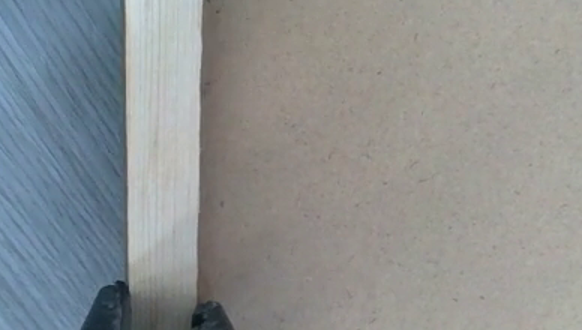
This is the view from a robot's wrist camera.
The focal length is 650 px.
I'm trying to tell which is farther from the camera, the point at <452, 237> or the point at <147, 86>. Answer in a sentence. Out of the point at <452, 237> and the point at <147, 86>, the one further from the camera is the point at <452, 237>.
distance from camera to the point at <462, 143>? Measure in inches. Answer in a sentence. The camera is separated from the point at <462, 143> by 7.3 in.
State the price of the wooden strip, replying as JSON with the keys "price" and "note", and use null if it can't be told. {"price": null, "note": "The price of the wooden strip can't be told from the photo."}
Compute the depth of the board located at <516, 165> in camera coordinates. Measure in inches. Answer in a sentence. The depth of the board located at <516, 165> is 7.5 in.
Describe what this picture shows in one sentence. A pale wooden strip runs up the left part of the view between a plain brown board-like surface and a grey streaked surface, with two dark gripper tips at the bottom edge.
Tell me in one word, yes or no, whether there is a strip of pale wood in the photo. Yes
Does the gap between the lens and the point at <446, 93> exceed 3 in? yes
